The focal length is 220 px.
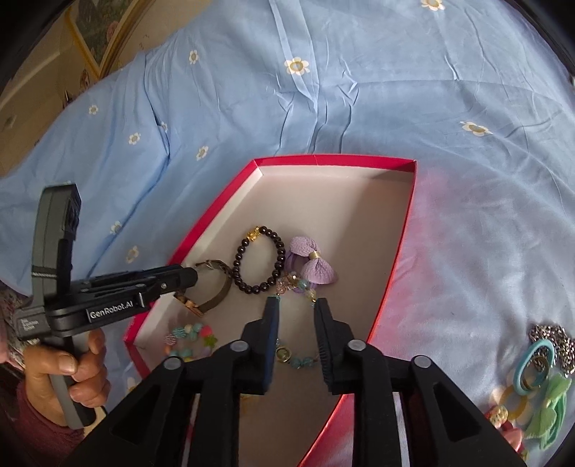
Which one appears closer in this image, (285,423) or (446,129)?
(285,423)

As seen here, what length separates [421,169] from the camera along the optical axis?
18.9 centimetres

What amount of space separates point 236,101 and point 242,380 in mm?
527

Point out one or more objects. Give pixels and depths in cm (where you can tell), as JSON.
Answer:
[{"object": "red box", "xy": [392, 257]}, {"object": "purple bow", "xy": [312, 259], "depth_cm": 16.8}, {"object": "bronze mesh watch", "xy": [216, 284]}, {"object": "clear bead bracelet", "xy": [298, 359]}, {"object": "dark bead bracelet", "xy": [257, 262]}, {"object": "pastel bead bracelet", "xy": [191, 333]}]

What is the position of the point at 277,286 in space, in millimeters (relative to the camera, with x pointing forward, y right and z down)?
(179, -12, 32)

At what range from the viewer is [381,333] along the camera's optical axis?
12.6cm

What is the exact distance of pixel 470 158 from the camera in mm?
158

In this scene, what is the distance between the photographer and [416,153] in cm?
19.7

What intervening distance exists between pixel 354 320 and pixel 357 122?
29.2 cm

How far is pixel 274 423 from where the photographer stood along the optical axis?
110 millimetres

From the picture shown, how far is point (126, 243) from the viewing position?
43.5 centimetres

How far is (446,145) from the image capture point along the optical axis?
0.618ft

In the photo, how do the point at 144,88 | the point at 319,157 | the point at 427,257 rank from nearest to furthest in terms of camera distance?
the point at 427,257, the point at 319,157, the point at 144,88

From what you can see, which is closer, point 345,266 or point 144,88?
point 345,266

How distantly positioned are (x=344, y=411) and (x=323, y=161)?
0.771 feet

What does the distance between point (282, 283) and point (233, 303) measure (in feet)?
0.160

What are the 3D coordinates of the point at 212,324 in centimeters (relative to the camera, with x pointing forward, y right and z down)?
(17.8, -7.0, 6.8)

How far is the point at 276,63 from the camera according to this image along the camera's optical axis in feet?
1.062
